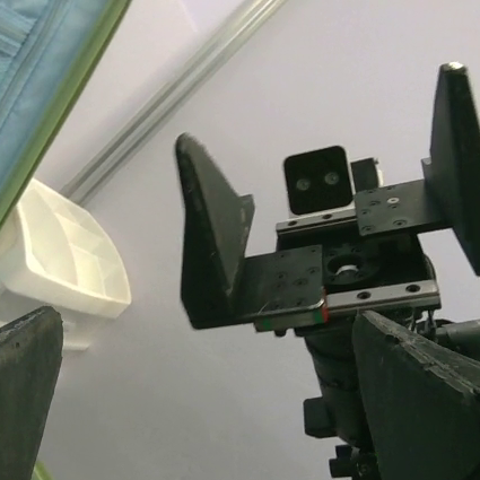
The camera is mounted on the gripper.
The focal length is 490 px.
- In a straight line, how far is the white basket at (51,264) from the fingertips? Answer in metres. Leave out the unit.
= 0.434
